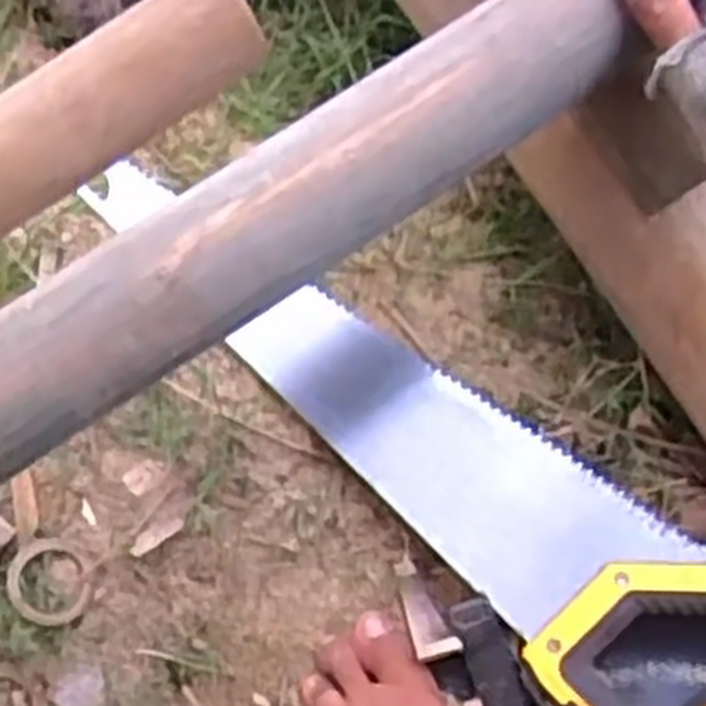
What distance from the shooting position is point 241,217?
48.0cm

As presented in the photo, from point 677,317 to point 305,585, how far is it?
274 millimetres

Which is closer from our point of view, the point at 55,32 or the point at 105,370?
the point at 105,370

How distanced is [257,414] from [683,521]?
0.272 metres

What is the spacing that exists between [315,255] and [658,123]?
0.664 feet

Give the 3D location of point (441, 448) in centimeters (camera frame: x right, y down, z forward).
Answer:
(5.3, 5.9, 66.0)

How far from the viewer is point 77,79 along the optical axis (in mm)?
376

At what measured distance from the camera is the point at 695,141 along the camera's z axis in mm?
571

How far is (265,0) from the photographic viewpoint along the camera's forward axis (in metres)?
0.777

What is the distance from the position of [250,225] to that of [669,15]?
20.3cm

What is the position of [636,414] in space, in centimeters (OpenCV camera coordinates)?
(17.6, 3.9, 69.0)

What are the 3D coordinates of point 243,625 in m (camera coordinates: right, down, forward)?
(-0.069, 0.170, 0.666)

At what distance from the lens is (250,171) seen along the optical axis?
0.490 meters

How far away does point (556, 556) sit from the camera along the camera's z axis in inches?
25.46

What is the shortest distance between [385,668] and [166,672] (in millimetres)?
134

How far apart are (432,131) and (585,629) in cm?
30.4

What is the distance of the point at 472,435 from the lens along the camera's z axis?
0.661m

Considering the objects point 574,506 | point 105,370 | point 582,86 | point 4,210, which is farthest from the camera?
point 574,506

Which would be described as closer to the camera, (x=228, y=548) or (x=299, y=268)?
(x=299, y=268)

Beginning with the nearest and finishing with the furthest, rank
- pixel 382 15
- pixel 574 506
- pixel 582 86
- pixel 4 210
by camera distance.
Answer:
pixel 4 210 < pixel 582 86 < pixel 574 506 < pixel 382 15

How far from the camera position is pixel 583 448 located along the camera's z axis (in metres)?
0.678

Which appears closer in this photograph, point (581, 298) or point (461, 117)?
point (461, 117)

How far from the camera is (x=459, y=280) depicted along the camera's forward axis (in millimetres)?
713
